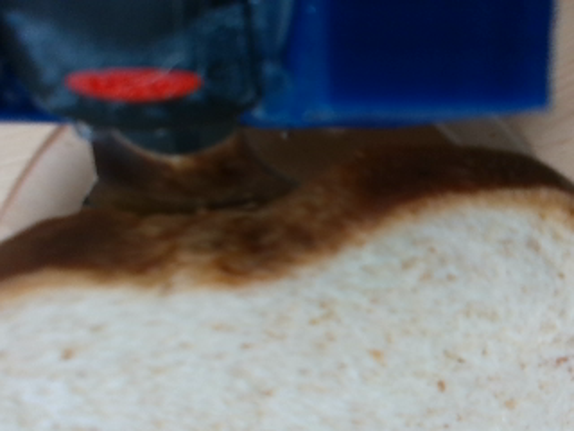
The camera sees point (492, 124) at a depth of 0.127 m.
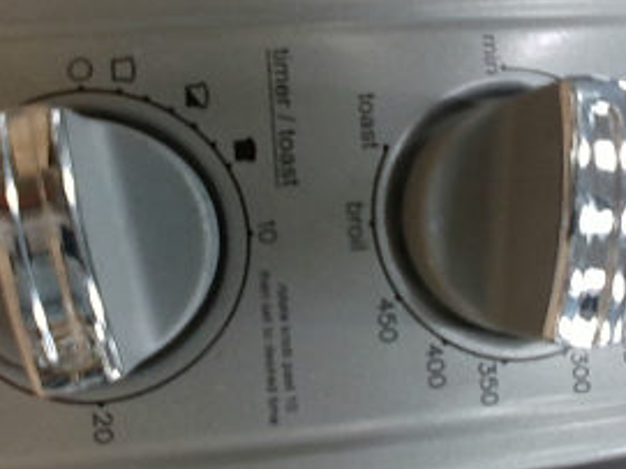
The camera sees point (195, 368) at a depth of 0.100 m.
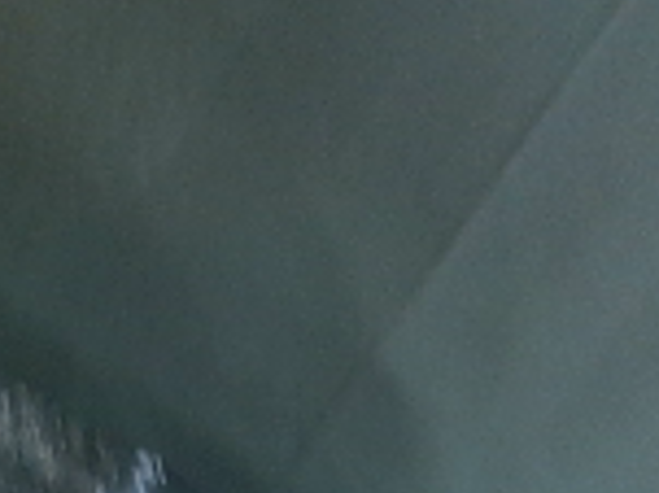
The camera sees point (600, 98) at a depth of 0.432 m.
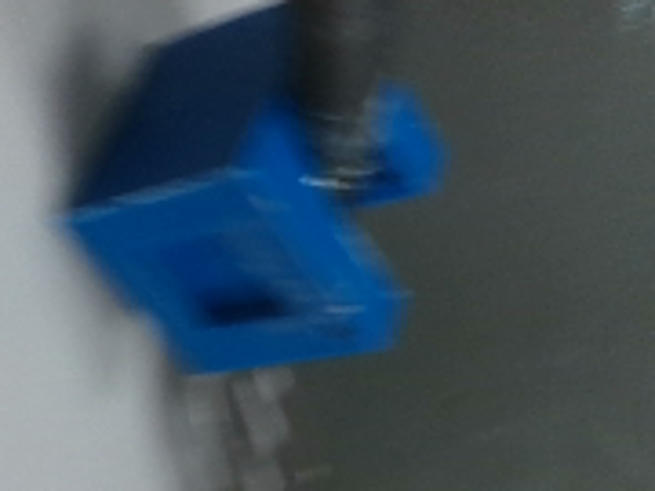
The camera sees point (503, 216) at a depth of 0.456 m.
